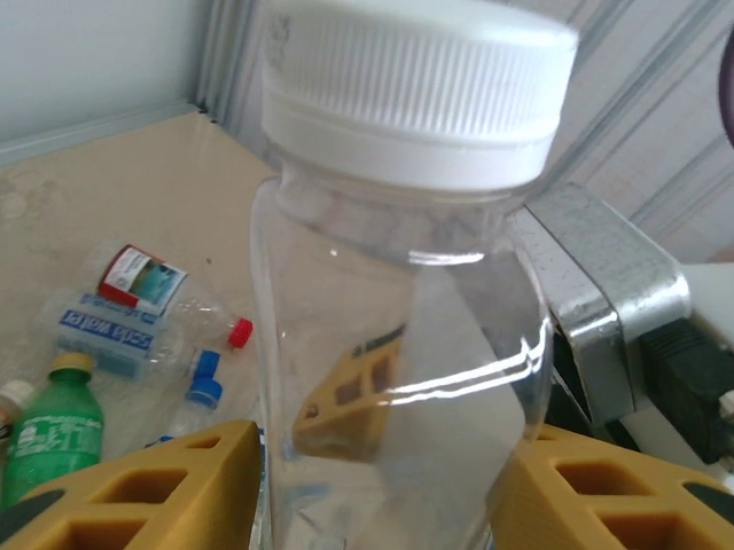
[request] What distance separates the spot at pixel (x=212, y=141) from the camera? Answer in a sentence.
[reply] The spot at pixel (x=212, y=141) is at a depth of 718 mm.
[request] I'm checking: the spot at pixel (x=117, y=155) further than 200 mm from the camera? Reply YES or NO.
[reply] YES
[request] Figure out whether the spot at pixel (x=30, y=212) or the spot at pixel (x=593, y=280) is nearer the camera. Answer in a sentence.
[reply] Between the spot at pixel (x=30, y=212) and the spot at pixel (x=593, y=280), the nearer to the camera turns out to be the spot at pixel (x=593, y=280).
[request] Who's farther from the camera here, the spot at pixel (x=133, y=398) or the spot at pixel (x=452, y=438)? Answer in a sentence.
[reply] Comparing the spot at pixel (x=133, y=398) with the spot at pixel (x=452, y=438), the object at greater depth is the spot at pixel (x=133, y=398).
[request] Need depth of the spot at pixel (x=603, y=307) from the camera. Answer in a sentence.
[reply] The distance between the lens and the spot at pixel (x=603, y=307) is 79 mm.
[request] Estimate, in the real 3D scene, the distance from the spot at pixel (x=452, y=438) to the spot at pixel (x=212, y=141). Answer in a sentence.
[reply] Between the spot at pixel (x=452, y=438) and the spot at pixel (x=212, y=141), the distance is 742 mm.
